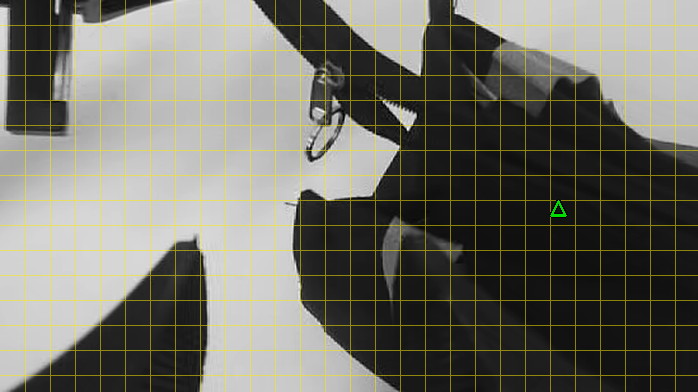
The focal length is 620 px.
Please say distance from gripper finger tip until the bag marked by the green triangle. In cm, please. 12.1 centimeters
